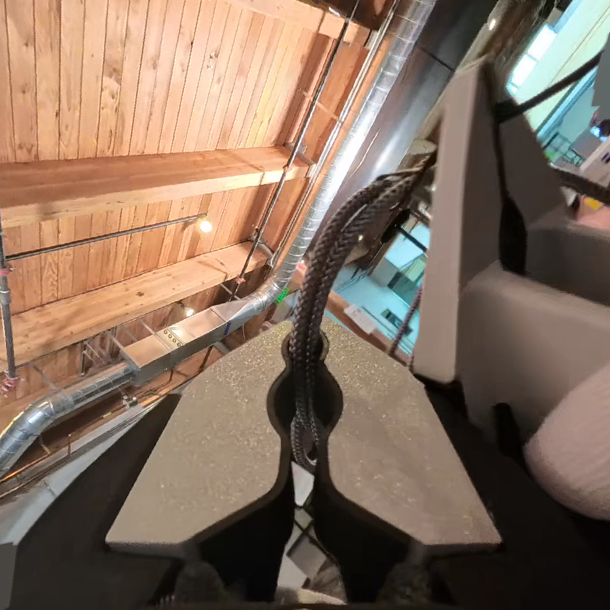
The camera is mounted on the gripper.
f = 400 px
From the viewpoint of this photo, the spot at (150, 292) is 13.0 ft away.
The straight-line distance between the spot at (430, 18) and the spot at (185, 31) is 7.2 ft.
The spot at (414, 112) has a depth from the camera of 13.9 ft.
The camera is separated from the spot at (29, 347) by 9.9 ft.
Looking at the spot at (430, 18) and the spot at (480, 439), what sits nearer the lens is the spot at (480, 439).
